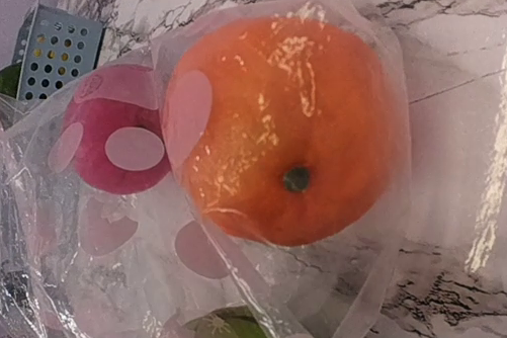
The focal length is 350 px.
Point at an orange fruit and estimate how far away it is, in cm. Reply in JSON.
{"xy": [289, 162], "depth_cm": 8.2}
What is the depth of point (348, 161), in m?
0.086
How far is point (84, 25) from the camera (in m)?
0.283
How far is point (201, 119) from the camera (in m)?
0.083
